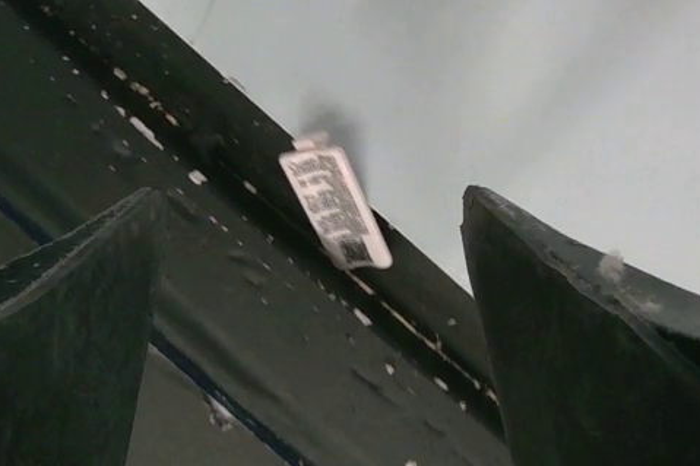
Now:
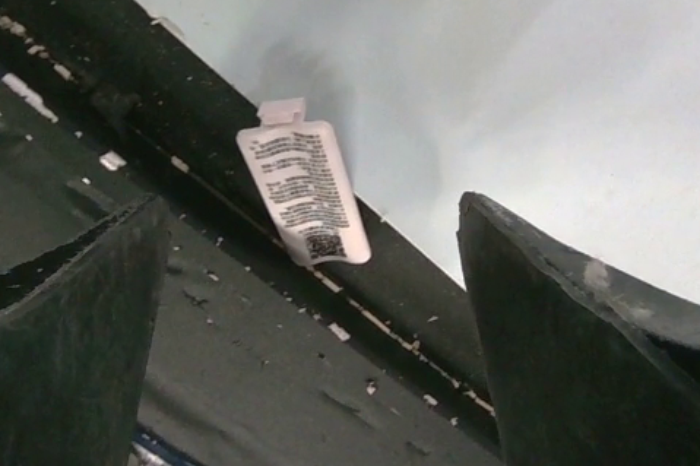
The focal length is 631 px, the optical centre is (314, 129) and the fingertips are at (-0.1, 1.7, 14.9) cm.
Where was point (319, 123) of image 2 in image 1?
[335, 148]
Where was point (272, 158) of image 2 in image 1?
[306, 176]
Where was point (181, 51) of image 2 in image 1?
[247, 103]
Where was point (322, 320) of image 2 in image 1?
[348, 306]
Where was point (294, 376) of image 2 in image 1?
[328, 352]
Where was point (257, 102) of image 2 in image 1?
[296, 136]
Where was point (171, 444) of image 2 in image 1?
[236, 402]
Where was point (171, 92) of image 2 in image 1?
[243, 134]
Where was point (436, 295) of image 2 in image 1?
[451, 301]
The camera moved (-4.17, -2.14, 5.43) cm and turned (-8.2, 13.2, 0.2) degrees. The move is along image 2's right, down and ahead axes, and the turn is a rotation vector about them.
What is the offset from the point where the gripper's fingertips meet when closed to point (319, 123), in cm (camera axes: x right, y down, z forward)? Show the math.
In image 1: (335, 148)
Lens distortion: small
Corrected for the turn = (335, 148) rotated by (8.2, -13.2, -0.2) degrees = (187, 57)
Parallax in x = 187 - 319 = -132 px
Pixels from centre = 187 - 314 = -127 px
Depth = (focal length * move right - pixels from centre * move ahead) / parallax = (631 * (-4.17) - (-127) * 5.43) / (-132) = (-2631.27 - (-689.61)) / (-132) = -1941.66 / (-132) = 14.7 cm
Right of the camera = (x - centre x) * depth / focal length = (319 - 314) * 14.7 / 631 = 0.1 cm
Down from the camera = (y - centre y) * depth / focal length = (123 - 129) * 14.7 / 631 = -0.1 cm
From the fingertips = (right, down, depth) - fingertips = (0.1, -0.1, 14.7) - (-0.1, 1.7, 14.9) = (0.2, -1.8, -0.2) cm
Between the fingers? maybe
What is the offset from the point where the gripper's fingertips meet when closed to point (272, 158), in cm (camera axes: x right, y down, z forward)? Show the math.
In image 1: (306, 176)
Lens distortion: small
Corrected for the turn = (306, 176) rotated by (8.2, -13.2, -0.2) degrees = (157, 85)
Parallax in x = 157 - 272 = -115 px
Pixels from centre = 157 - 314 = -157 px
Depth = (focal length * move right - pixels from centre * move ahead) / parallax = (631 * (-4.17) - (-157) * 5.43) / (-115) = (-2631.27 - (-852.51)) / (-115) = -1778.76 / (-115) = 15.5 cm
Right of the camera = (x - centre x) * depth / focal length = (272 - 314) * 15.5 / 631 = -1.0 cm
Down from the camera = (y - centre y) * depth / focal length = (158 - 129) * 15.5 / 631 = 0.7 cm
From the fingertips = (right, down, depth) - fingertips = (-1.0, 0.7, 15.5) - (-0.1, 1.7, 14.9) = (-0.9, -1.0, 0.6) cm
Between the fingers? maybe
